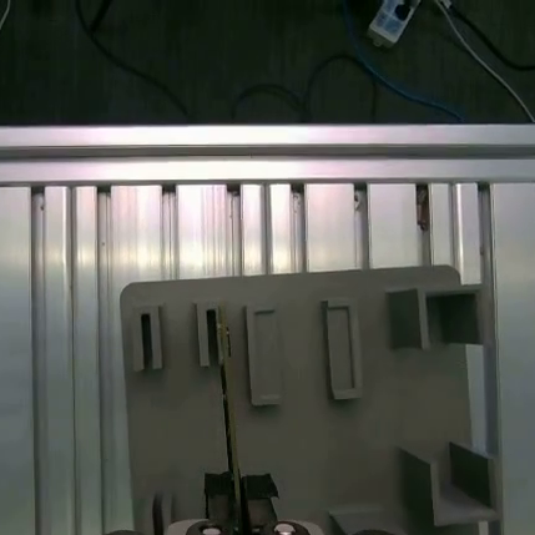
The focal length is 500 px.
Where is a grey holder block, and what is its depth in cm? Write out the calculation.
Location: (448, 491)
Edges: (401, 487), (495, 481)
Size in the image = √((495 - 401)² + (487 - 481)²) = 94 px
Actual size ≈ 4.9 cm
Distance = focal length · actual size / size in the image = 500 · 4.9 / 94 = 26.1 cm
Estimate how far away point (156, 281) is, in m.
0.295
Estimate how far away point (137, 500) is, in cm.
28.8
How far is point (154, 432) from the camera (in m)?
0.292
